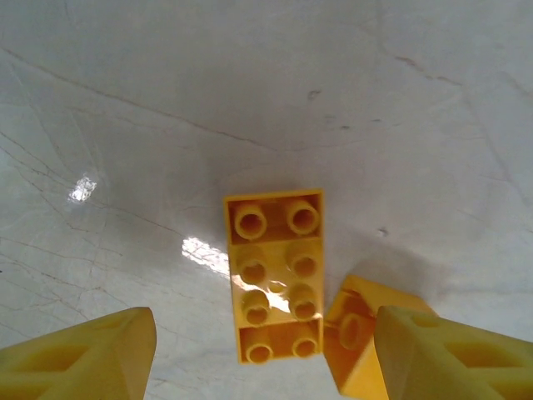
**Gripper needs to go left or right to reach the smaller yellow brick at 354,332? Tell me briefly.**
Right.

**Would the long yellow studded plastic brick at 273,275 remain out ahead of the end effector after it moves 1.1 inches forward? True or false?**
False.

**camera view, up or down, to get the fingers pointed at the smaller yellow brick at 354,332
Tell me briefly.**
Direction: down.

